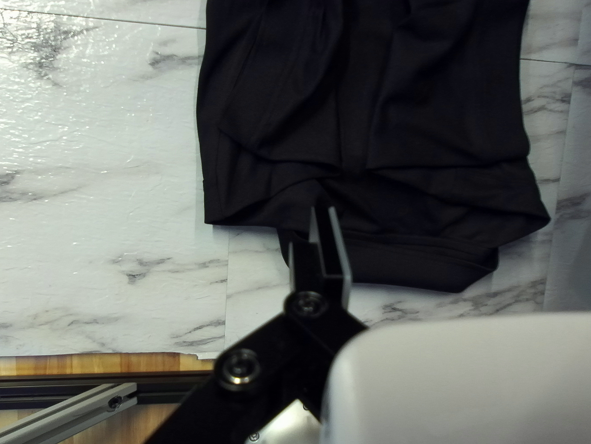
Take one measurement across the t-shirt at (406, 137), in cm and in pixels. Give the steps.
Physical span ≈ 27.7 cm
Edges: (198, 137), (527, 137)
Span in pixels = 527 - 198 = 329 px
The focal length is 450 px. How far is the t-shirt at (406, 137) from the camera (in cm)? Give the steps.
Depth = focal length × physical span / span in pixels = 450 × 27.7 / 329 = 37.9 cm
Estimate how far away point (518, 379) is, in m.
0.069
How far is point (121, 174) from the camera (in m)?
0.364
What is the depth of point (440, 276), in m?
0.378
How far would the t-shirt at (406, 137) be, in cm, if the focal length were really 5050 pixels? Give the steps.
Depth = focal length × physical span / span in pixels = 5050 × 27.7 / 329 = 425.2 cm
